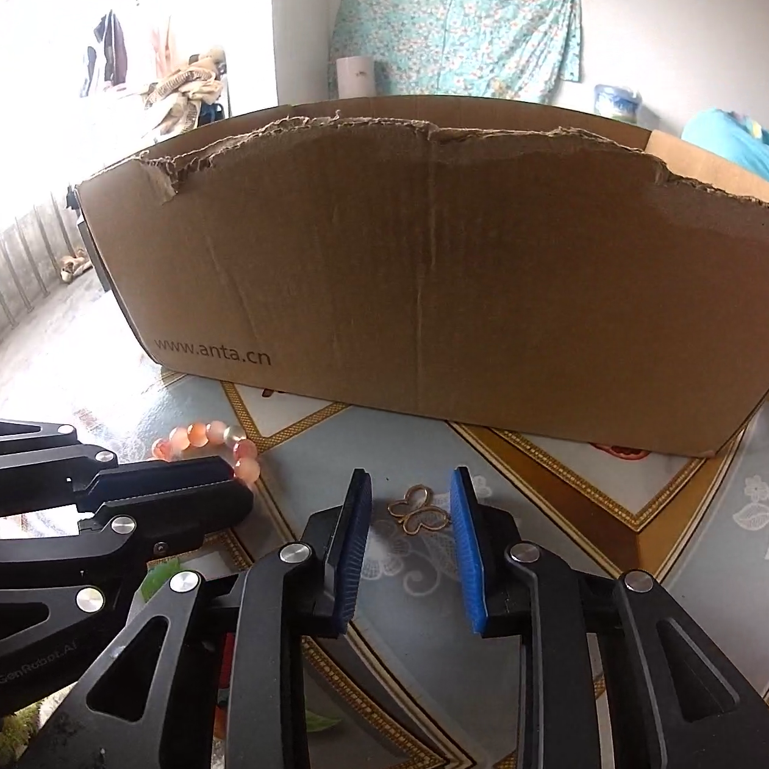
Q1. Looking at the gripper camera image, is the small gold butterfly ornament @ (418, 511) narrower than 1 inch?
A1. Yes

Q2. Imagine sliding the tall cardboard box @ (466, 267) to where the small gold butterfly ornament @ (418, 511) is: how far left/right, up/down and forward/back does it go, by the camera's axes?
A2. Left: 0.5 inches / down: 2.9 inches / forward: 1.1 inches

